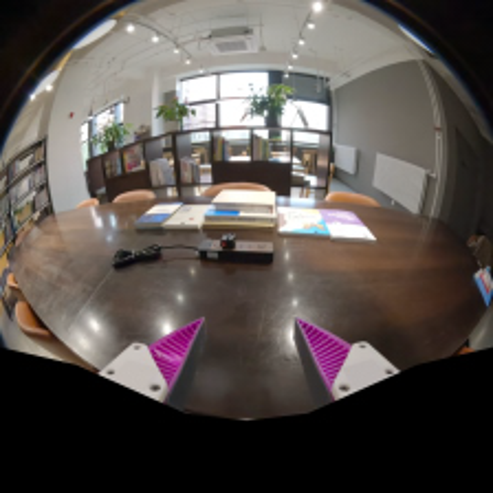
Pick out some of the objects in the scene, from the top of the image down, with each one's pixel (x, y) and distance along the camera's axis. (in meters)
- green potted plant: [271, 104], 1.450 m
- green potted plant: [174, 111], 1.678 m
- green potted plant: [113, 135], 1.674 m
- white radiator: [344, 157], 4.411 m
- orange chair: [210, 192], 1.123 m
- orange chair: [137, 194], 1.213 m
- orange chair: [337, 196], 1.078 m
- stacked book: [232, 207], 0.732 m
- blue white booklet: [157, 216], 0.779 m
- purple white booklet: [342, 225], 0.715 m
- black power strip: [210, 249], 0.550 m
- coiled black cable: [122, 258], 0.523 m

